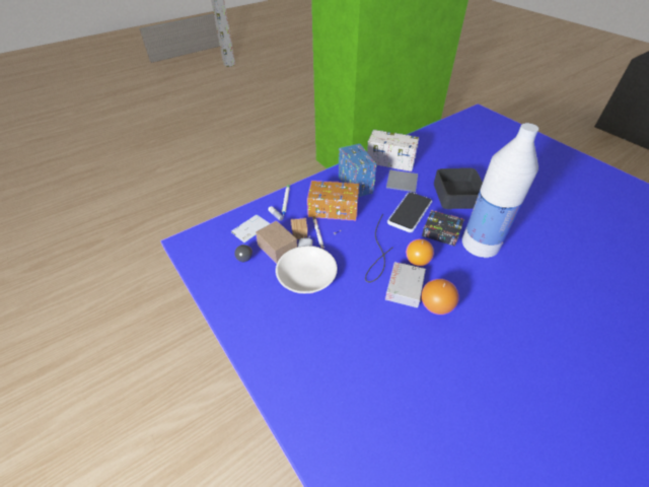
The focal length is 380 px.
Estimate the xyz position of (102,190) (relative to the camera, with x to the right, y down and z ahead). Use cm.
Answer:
(-129.6, -31.1, 222.4)

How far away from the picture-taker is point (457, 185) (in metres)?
1.082

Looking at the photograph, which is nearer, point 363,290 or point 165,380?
point 363,290

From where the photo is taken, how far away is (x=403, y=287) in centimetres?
80.4

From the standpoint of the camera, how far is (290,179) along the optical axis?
7.496 ft

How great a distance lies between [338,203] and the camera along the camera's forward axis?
37.46 inches

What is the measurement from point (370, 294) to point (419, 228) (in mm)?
248

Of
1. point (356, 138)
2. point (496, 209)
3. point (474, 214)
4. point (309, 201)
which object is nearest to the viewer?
point (496, 209)

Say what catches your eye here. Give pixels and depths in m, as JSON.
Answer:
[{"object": "box", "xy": [333, 200], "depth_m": 0.947}, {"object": "bottle", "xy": [502, 194], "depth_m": 0.767}, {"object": "phone", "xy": [410, 211], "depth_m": 0.998}, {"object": "tray", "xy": [457, 186], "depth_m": 1.078}]

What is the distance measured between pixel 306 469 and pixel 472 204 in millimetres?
742

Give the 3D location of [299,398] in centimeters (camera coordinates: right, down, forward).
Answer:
(-4.4, 27.3, 67.2)

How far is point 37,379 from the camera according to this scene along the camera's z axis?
1.435 m

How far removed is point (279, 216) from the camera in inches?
38.59

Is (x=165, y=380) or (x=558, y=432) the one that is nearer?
(x=558, y=432)

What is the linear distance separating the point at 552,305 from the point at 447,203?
0.347 m

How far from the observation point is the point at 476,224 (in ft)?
2.808

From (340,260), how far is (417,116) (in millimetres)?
1591

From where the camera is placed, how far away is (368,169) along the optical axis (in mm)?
996
